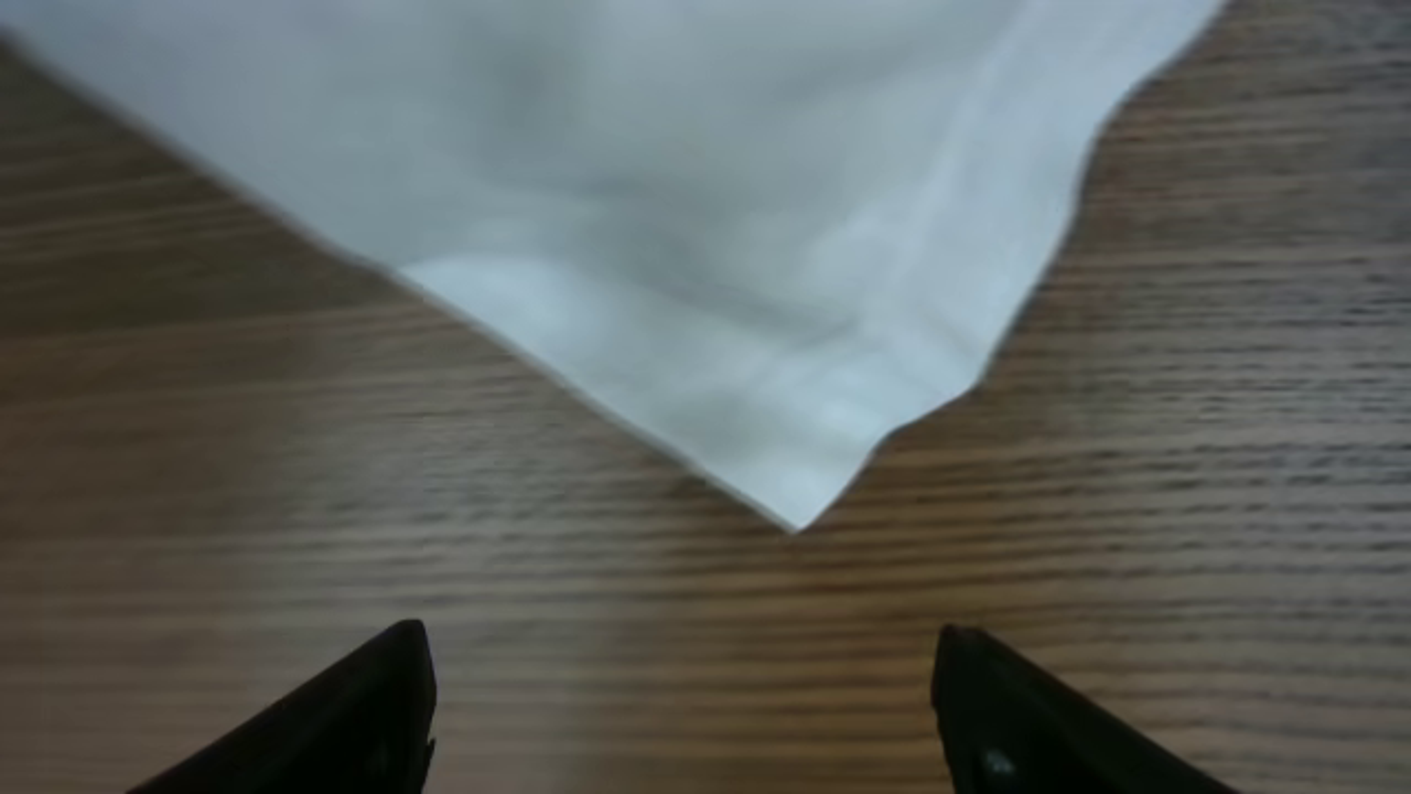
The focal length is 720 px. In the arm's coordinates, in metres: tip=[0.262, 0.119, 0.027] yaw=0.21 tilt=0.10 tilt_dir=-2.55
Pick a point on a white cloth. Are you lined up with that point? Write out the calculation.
White cloth: at (728, 195)
Where the gripper would land: (719, 485)
Error right in the image ≈ 0.001 m
Error up in the image ≈ 0.052 m
Image right, in the arm's axes = (cos(yaw), sin(yaw)) = (cos(0.21), sin(0.21)) = (0.978, 0.208)
Image up, in the arm's axes = (-sin(yaw), cos(yaw)) = (-0.208, 0.978)
Move = error right × image right + error up × image up = 0.001 × (0.978, 0.208) + 0.052 × (-0.208, 0.978) = (-0.010, 0.051) m
Goal = tip + move = (0.262, 0.119) + (-0.010, 0.051) = (0.252, 0.170) m
Distance to move = √((-0.010)² + 0.051²) = 0.052 m
Lined up (within 0.02 m)? 0.052 ≥ 0.02, so no
